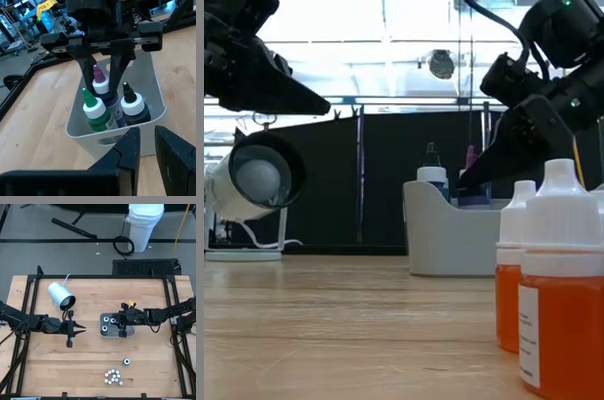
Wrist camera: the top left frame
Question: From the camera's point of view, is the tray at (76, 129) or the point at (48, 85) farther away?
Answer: point at (48, 85)

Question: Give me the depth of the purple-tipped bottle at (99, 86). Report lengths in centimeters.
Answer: 24.9

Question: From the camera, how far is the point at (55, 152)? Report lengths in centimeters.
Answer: 33.8

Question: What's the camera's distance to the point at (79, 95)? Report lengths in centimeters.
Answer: 30.0

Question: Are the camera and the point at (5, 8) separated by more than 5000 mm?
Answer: No.

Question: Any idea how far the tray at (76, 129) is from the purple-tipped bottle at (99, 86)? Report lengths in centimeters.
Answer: 7.2

